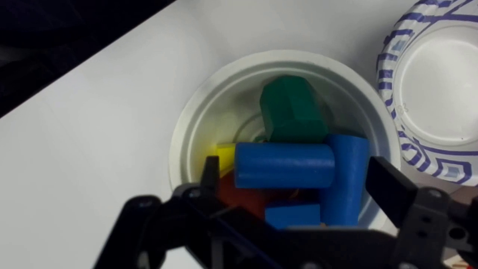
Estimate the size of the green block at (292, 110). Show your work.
Physical span ≈ 4.8 cm
Endpoints: (286, 76), (299, 142)
Span in the image = √((299 − 286)² + (142 − 76)²) = 67 px
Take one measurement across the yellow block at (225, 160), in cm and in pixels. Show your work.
Physical span ≈ 2.3 cm
Endpoints: (225, 144), (225, 173)
Span in the image = 173 − 144 = 29 px
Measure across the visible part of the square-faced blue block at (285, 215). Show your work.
Physical span ≈ 3.9 cm
Endpoints: (265, 216), (319, 214)
Span in the image = √((319 − 265)² + (216 − 214)²) = 54 px
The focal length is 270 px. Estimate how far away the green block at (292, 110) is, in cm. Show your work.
Distance from the camera = focal length × physical span / span in the image = 270 × 4.8 / 67 = 19.3 cm
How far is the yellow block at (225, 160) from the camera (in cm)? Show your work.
Distance from the camera = focal length × physical span / span in the image = 270 × 2.3 / 29 = 21.4 cm
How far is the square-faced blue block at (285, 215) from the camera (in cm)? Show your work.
Distance from the camera = focal length × physical span / span in the image = 270 × 3.9 / 54 = 19.5 cm
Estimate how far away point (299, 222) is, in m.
0.19
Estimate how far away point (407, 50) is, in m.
0.23
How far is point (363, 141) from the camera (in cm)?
19.0
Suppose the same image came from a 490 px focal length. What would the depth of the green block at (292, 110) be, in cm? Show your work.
Distance from the camera = focal length × physical span / span in the image = 490 × 4.8 / 67 = 35.1 cm
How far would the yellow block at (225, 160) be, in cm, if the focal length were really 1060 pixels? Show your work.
Distance from the camera = focal length × physical span / span in the image = 1060 × 2.3 / 29 = 84.1 cm
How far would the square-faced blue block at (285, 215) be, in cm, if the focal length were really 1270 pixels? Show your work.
Distance from the camera = focal length × physical span / span in the image = 1270 × 3.9 / 54 = 91.7 cm
